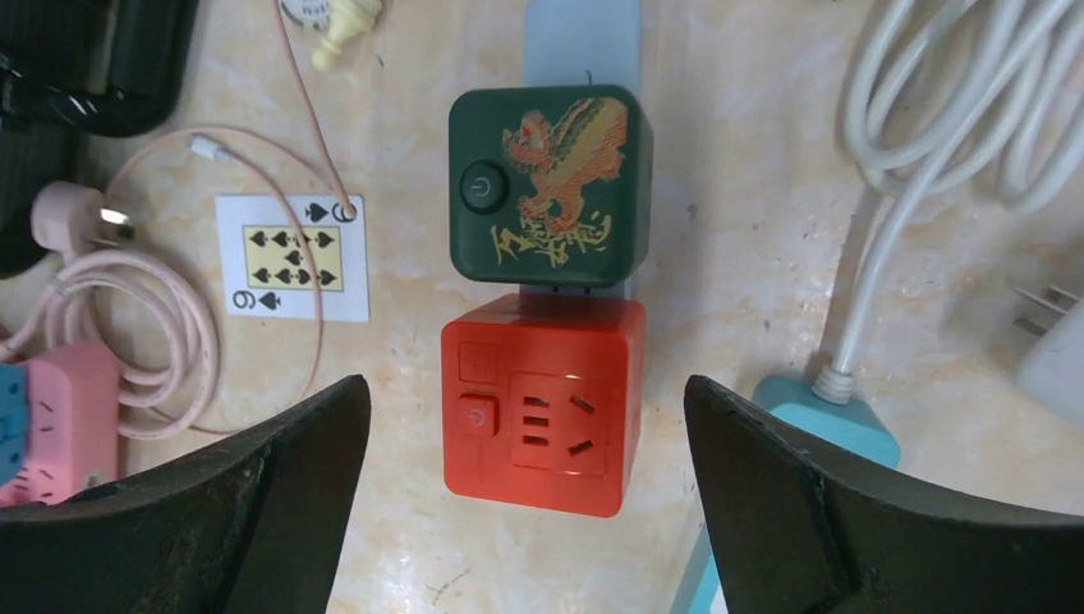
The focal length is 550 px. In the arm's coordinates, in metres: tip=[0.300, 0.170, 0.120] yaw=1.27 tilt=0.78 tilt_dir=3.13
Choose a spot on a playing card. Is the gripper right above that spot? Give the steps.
Playing card: at (269, 282)
Where the gripper would land: (545, 371)
Gap right in the picture ≈ -0.173 m
Gap up in the picture ≈ 0.017 m
Picture right, in the arm's axes = (cos(yaw), sin(yaw)) = (cos(1.27), sin(1.27)) = (0.296, 0.955)
Picture up, in the arm's axes = (-sin(yaw), cos(yaw)) = (-0.955, 0.296)
Move = gap right · picture right + gap up · picture up = -0.173 · (0.296, 0.955) + 0.017 · (-0.955, 0.296) = (-0.067, -0.160) m
New position = tip + move = (0.300, 0.170) + (-0.067, -0.160) = (0.233, 0.010) m
Length of the move = √((-0.067)² + (-0.160)²) = 0.173 m
Lined up (within 0.02 m)? 0.173 ≥ 0.02, so no
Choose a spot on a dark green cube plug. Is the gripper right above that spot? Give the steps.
Dark green cube plug: at (551, 146)
Where the gripper would land: (545, 371)
Gap right in the picture ≈ 0.002 m
Gap up in the picture ≈ 0.064 m
Picture right, in the arm's axes = (cos(yaw), sin(yaw)) = (cos(1.27), sin(1.27)) = (0.296, 0.955)
Picture up, in the arm's axes = (-sin(yaw), cos(yaw)) = (-0.955, 0.296)
Move = gap right · picture right + gap up · picture up = 0.002 · (0.296, 0.955) + 0.064 · (-0.955, 0.296) = (-0.061, 0.021) m
New position = tip + move = (0.300, 0.170) + (-0.061, 0.021) = (0.239, 0.191) m
Length of the move = √((-0.061)² + 0.021²) = 0.065 m
Lined up (within 0.02 m)? 0.065 ≥ 0.02, so no
